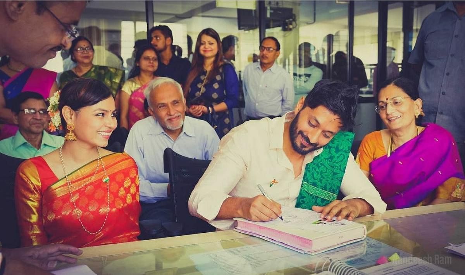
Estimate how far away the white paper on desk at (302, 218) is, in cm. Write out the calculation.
Opposite edges: (237, 220), (355, 222)
Real size ≈ 39.4 cm
Size in the image = √((355 - 237)² + (222 - 220)²) = 118 px
Focal length ≈ 430 px
Depth = focal length · real size / size in the image = 430 · 39.4 / 118 = 143.6 cm
